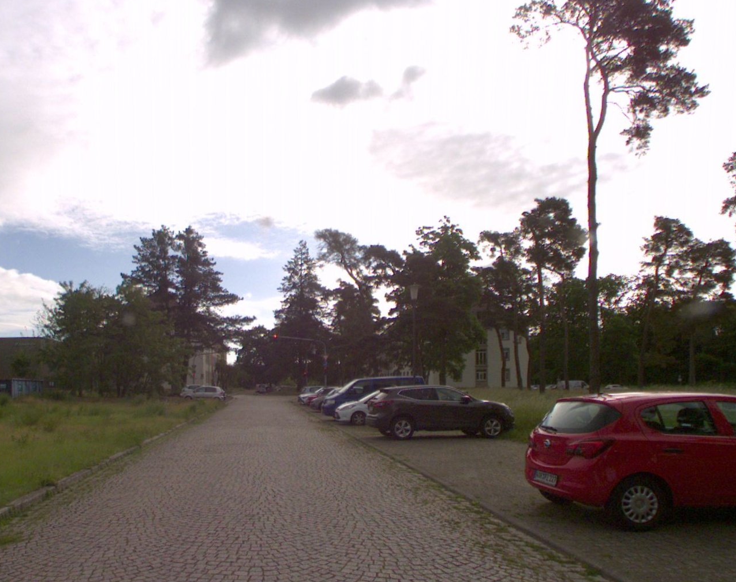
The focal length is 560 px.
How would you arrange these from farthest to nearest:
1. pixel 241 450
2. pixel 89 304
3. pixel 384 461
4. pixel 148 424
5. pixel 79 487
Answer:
1. pixel 89 304
2. pixel 148 424
3. pixel 241 450
4. pixel 384 461
5. pixel 79 487

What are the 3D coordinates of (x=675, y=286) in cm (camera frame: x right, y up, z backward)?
(3510, -26, -7603)

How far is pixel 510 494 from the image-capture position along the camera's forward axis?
27.3ft

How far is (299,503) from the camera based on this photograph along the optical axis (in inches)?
265

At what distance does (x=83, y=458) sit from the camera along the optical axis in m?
9.83

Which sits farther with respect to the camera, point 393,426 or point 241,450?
point 393,426

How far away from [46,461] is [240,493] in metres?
4.06

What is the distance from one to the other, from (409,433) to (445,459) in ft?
14.6

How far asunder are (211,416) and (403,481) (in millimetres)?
21091

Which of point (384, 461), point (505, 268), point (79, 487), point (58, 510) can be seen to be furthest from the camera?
point (505, 268)

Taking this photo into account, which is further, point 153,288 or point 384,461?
point 153,288

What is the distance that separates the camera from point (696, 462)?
6.69 meters

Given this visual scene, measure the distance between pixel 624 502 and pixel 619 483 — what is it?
8.7 inches

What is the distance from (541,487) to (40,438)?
13.6 m

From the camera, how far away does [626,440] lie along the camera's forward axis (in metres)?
6.65

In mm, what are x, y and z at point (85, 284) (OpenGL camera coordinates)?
(-24352, 804, -45106)

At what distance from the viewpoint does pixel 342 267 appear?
65571 millimetres

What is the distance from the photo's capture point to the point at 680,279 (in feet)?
248

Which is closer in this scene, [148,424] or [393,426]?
[393,426]

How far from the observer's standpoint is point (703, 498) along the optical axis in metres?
6.67

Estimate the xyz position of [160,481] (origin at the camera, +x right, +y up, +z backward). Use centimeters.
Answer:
(-331, -297, -815)

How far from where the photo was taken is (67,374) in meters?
43.3

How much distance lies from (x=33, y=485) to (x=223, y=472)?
3182 millimetres
